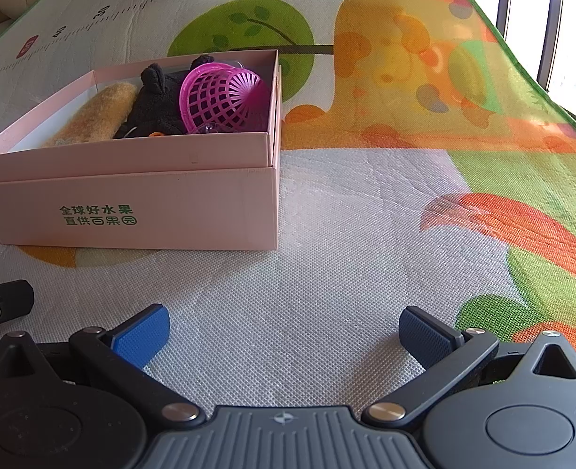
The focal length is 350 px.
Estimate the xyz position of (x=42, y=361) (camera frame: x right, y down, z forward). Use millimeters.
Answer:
(-58, 30, 64)

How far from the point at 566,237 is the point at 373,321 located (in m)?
0.16

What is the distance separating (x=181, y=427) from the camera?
5.4 centimetres

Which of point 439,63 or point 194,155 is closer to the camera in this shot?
point 194,155

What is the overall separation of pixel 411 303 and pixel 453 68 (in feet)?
0.98

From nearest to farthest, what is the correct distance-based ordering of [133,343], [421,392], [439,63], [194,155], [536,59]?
[421,392] < [133,343] < [194,155] < [439,63] < [536,59]

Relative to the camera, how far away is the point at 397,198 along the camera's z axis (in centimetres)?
22.1

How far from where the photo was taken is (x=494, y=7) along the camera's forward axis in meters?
1.89

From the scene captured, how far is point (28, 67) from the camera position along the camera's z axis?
1.299ft

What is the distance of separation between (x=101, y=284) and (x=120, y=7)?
0.41 meters

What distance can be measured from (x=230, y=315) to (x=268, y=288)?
0.89 inches

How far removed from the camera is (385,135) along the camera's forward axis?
0.30 m

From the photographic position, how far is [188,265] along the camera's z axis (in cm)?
17.1

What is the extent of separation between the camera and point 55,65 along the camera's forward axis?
37.4 centimetres

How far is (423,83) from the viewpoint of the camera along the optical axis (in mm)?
320

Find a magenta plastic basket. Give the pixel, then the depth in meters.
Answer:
(227, 99), 0.204 meters

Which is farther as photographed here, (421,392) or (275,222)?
(275,222)

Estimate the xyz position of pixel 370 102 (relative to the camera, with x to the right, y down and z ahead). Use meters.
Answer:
(0.081, -0.128, 0.320)
